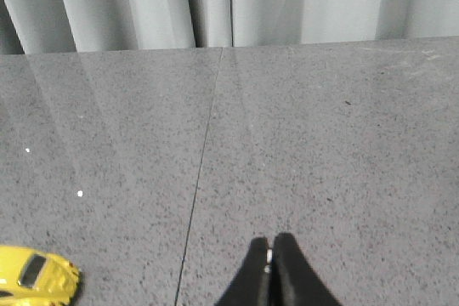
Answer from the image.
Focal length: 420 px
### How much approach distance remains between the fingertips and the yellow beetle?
13.6 cm

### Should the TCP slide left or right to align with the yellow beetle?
Left

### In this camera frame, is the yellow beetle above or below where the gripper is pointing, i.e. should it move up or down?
Down

